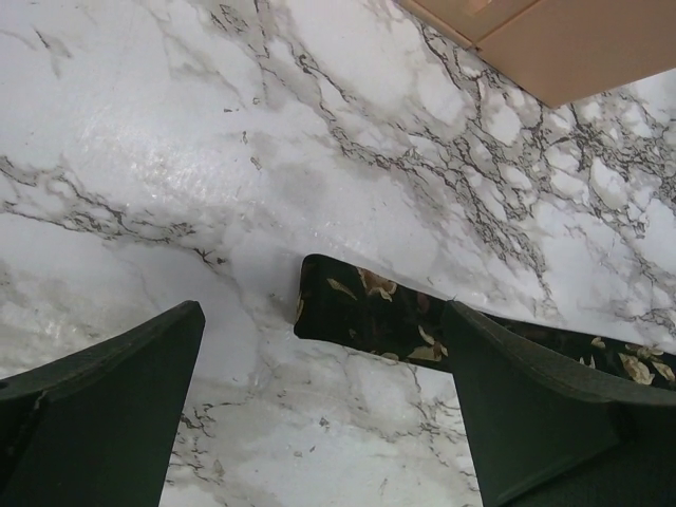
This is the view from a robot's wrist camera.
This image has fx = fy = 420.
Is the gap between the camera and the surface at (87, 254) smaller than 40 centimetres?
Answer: Yes
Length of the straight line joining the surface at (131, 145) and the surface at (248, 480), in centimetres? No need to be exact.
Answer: 17 centimetres
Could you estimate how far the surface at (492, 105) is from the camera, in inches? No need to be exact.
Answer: 9 inches
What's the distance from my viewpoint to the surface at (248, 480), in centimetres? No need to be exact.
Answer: 20 centimetres
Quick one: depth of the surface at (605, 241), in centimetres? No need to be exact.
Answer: 27 centimetres
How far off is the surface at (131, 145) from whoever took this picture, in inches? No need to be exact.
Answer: 7 inches
